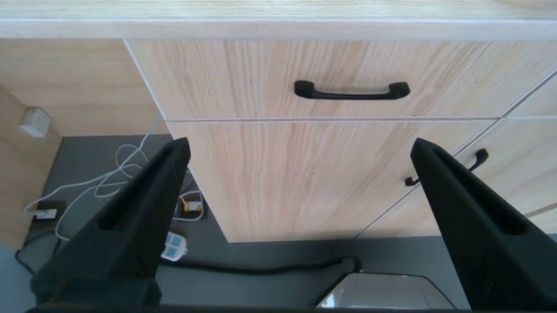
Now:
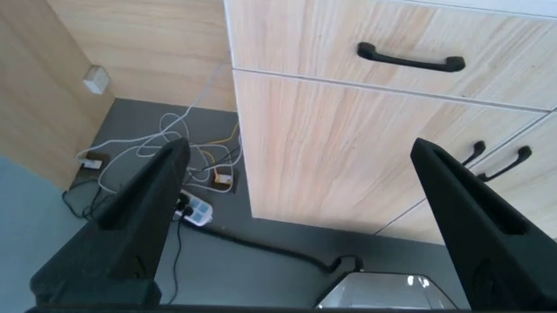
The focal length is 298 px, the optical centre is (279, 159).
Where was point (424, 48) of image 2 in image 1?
[365, 78]
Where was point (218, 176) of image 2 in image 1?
[187, 204]
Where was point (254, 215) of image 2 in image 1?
[229, 241]
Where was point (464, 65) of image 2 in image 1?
[408, 91]
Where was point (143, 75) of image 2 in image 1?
[89, 111]
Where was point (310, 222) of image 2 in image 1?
[288, 238]
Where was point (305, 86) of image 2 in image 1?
[248, 127]
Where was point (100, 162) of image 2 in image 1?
[54, 211]
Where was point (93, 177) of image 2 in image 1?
[49, 228]
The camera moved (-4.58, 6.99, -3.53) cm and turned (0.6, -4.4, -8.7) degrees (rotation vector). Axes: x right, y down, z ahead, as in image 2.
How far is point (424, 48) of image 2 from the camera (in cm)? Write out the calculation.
Match in image 1: (365, 78)
Lens distortion: small
With the camera's turn undone = (365, 78) rotated by (-0.6, 4.4, 8.7) degrees = (402, 95)
Parallax in y = 95 - 48 = 47 px
Pixels from centre = 95 - 159 = -64 px
Depth = (focal length × move down - pixels from centre × move ahead) / parallax = (298 × 6.99 - (-64) × (-3.53)) / 47 = (2083.02 - 225.92) / 47 = 1857.1 / 47 = 39.5 cm
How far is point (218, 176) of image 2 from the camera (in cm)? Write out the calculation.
Match in image 1: (187, 204)
Lens distortion: small
With the camera's turn undone = (187, 204) rotated by (-0.6, 4.4, 8.7) degrees = (206, 194)
Parallax in y = 194 - 176 = 18 px
Pixels from centre = 194 - 159 = 35 px
Depth = (focal length × move down - pixels from centre × move ahead) / parallax = (298 × 6.99 - 35 × (-3.53)) / 18 = (2083.02 - (-123.55)) / 18 = 2206.57 / 18 = 122.6 cm
